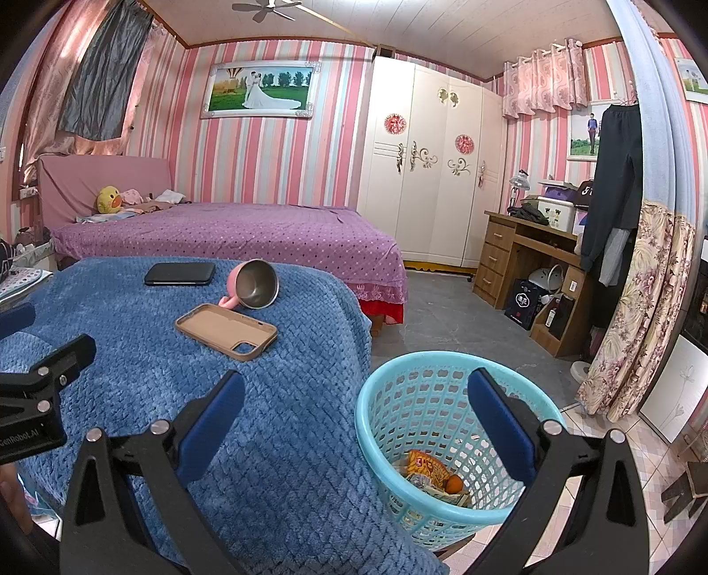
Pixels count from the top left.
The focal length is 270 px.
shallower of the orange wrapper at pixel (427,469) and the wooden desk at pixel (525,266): orange wrapper
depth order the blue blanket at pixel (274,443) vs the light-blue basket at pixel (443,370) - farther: light-blue basket
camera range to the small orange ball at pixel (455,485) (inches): 13.3
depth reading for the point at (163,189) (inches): 92.9
